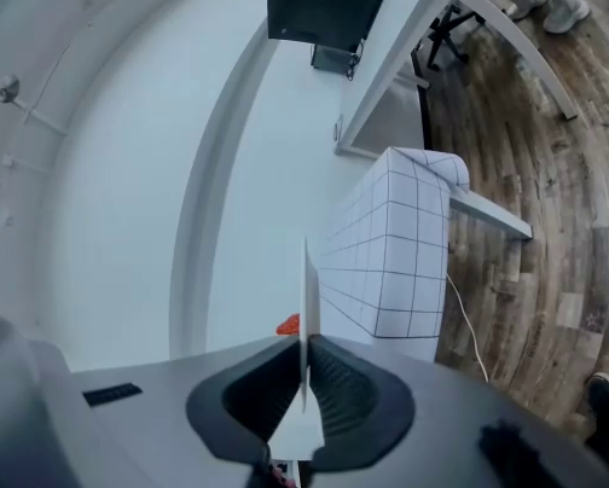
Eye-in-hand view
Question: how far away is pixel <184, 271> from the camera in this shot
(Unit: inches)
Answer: roughly 33 in

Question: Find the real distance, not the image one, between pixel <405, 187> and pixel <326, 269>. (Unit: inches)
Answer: roughly 19 in

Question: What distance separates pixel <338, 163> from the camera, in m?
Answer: roughly 0.98 m

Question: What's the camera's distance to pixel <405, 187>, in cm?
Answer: roughly 32 cm

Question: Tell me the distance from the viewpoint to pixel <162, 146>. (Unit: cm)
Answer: roughly 76 cm

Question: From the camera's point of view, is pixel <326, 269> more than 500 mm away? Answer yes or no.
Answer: yes

